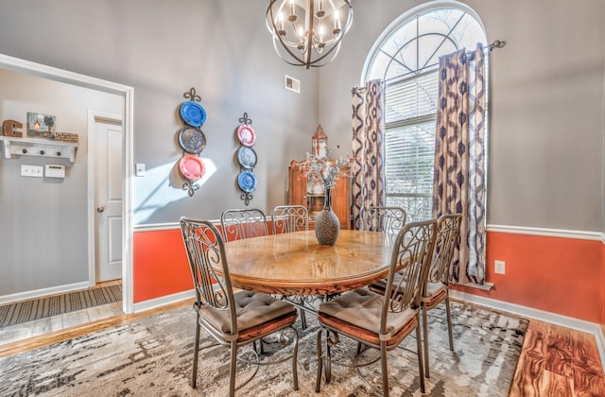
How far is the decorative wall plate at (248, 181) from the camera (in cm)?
335.9
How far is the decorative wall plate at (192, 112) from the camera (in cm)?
287.3
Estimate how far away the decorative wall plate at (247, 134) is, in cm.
334.4
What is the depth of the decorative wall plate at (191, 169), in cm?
287.0
